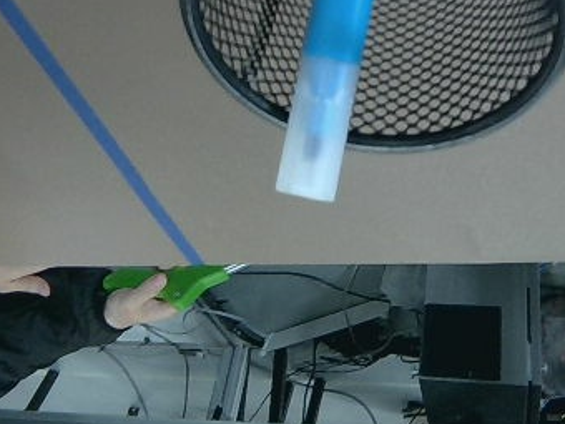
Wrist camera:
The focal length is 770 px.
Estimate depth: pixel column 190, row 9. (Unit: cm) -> Approx. 17.9 centimetres
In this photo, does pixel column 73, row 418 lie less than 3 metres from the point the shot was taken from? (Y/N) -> Y
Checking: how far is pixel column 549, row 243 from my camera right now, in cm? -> Approx. 41.2 centimetres
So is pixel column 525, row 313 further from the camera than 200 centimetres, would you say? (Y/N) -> N
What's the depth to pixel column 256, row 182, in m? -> Approx. 0.410 metres
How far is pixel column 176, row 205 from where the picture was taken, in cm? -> Approx. 44.6 centimetres
